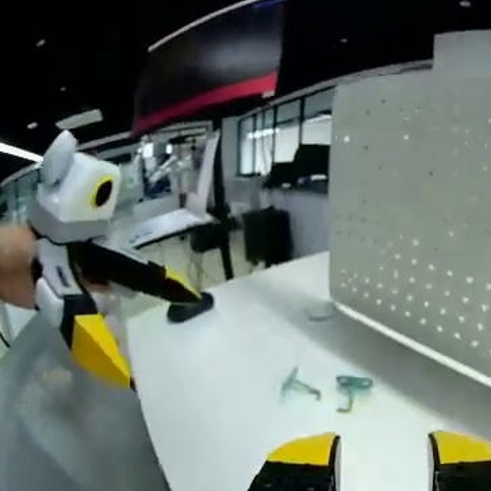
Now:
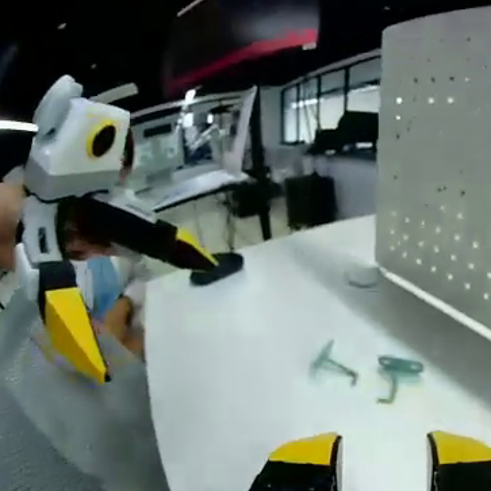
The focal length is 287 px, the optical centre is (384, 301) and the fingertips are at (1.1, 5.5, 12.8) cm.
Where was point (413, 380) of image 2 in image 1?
[365, 394]
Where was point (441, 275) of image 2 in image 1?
[386, 306]
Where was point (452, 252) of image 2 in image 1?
[393, 286]
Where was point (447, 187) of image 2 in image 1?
[388, 229]
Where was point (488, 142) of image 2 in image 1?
[426, 184]
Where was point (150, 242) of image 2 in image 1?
[143, 281]
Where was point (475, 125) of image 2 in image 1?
[412, 173]
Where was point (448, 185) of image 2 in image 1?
[389, 228]
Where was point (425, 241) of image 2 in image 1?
[371, 277]
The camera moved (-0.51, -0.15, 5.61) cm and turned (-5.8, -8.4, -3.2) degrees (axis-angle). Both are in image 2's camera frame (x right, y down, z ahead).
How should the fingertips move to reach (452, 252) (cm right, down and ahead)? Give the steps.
In image 1: (393, 286)
Lens distortion: too large to triangulate
Depth ≈ 32.2 cm
Right of the camera ≈ 7.9 cm
Down from the camera ≈ -5.7 cm
Offset = (right, down, depth) − fingertips = (7.9, -5.7, 32.2) − (1.1, 5.5, 12.8) = (6.8, -11.2, 19.4) cm
Between the fingers? no
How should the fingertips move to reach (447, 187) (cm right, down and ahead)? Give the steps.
In image 1: (388, 229)
Lens distortion: too large to triangulate
Depth ≈ 29.3 cm
Right of the camera ≈ 6.9 cm
Down from the camera ≈ -12.5 cm
Offset = (right, down, depth) − fingertips = (6.9, -12.5, 29.3) − (1.1, 5.5, 12.8) = (5.8, -18.0, 16.5) cm
Between the fingers? no
